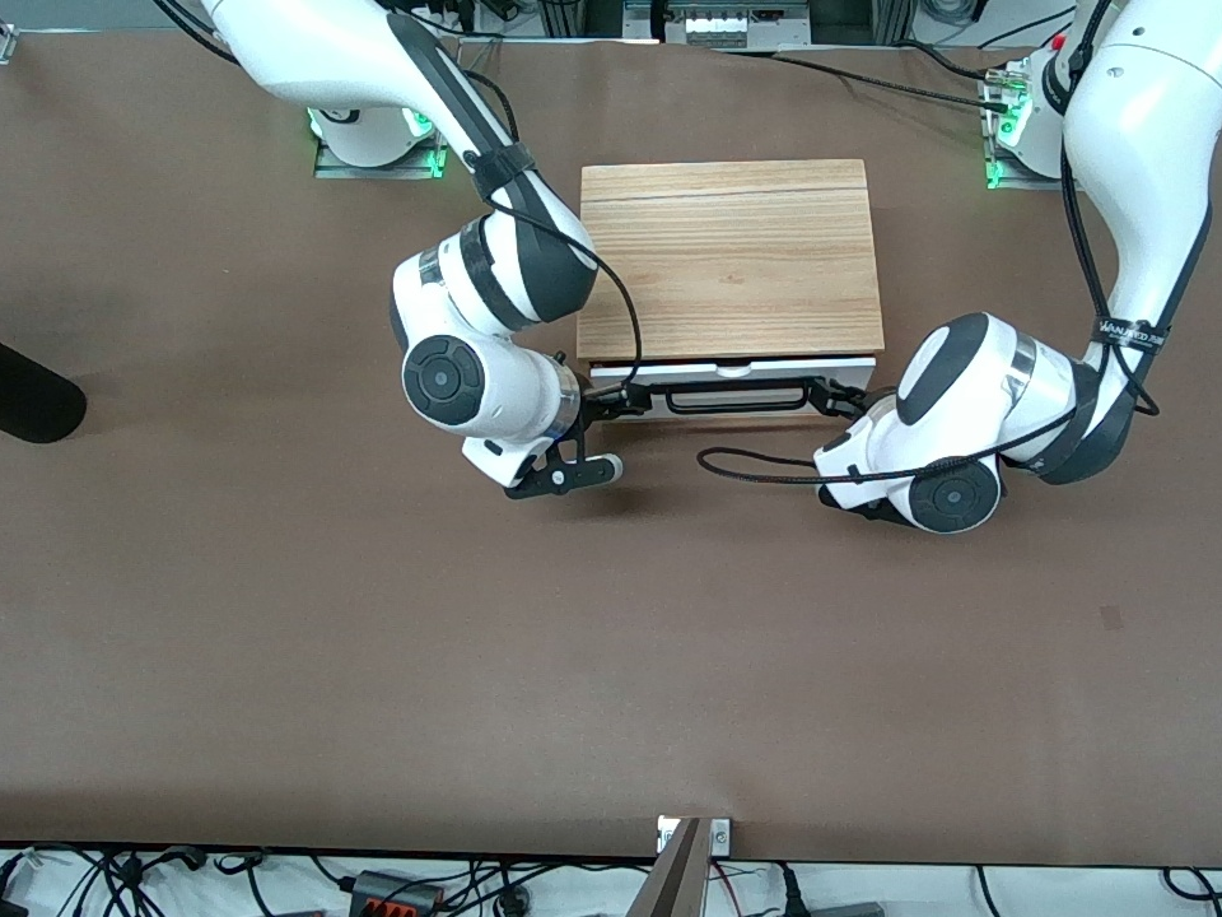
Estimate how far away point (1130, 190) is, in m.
0.63
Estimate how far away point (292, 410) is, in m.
1.15
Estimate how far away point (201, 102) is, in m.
1.31
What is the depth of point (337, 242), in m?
1.24
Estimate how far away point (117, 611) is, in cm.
105.4
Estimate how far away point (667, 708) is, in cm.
101.5
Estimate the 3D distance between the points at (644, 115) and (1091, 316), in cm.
73.3
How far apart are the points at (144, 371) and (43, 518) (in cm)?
23.1
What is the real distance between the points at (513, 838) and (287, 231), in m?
0.92
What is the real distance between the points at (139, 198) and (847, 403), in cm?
113.5
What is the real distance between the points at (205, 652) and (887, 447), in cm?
88.6
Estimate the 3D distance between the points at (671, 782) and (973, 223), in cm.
89.3
